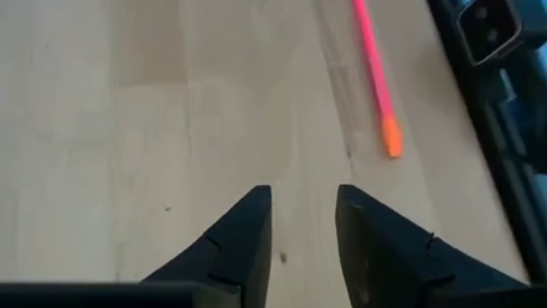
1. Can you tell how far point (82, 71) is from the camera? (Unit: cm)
approx. 24.5 cm
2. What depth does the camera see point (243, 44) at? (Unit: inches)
approx. 10.6 in
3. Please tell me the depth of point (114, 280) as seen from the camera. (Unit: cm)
approx. 20.6 cm
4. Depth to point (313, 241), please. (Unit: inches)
approx. 9.0 in
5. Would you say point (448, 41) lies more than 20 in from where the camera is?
no
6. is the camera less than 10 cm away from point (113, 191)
no
